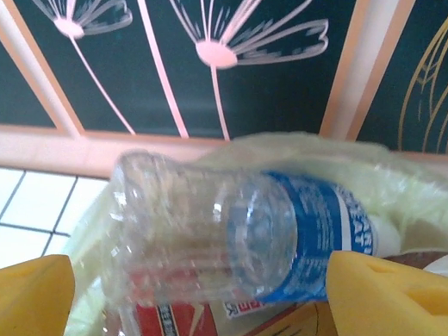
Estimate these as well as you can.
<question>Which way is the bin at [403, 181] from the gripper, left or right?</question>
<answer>Right for the bin at [403, 181].</answer>
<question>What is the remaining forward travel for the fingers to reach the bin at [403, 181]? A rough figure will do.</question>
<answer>About 8 centimetres along the axis.</answer>
